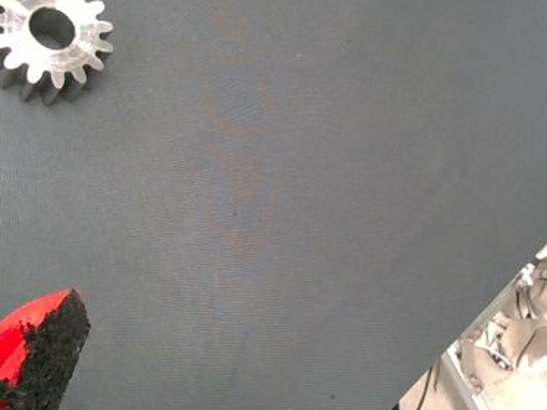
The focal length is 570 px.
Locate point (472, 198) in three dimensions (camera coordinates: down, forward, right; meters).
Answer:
(-0.004, 0.324, 0.115)

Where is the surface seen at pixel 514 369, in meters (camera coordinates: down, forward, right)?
(0.460, 1.568, 0.670)

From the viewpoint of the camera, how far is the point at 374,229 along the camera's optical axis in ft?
0.942

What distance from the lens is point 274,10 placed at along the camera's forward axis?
0.273 m

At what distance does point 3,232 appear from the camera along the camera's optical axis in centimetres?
20.6

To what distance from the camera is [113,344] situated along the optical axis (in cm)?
22.0

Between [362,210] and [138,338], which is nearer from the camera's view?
[138,338]

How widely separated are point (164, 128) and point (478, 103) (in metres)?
0.197

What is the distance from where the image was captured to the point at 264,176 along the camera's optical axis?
0.852ft

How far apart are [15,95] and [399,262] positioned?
0.192 meters

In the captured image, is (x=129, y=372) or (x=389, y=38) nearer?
(x=129, y=372)

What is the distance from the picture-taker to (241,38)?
0.261 metres

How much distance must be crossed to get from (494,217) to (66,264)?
23.8 cm

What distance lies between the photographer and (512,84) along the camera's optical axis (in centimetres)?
35.4

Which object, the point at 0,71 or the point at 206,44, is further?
the point at 206,44

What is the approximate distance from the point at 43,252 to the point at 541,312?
1586 millimetres

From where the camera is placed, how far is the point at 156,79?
239mm

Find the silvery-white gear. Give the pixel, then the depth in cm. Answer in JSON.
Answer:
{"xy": [46, 34], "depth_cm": 21.1}
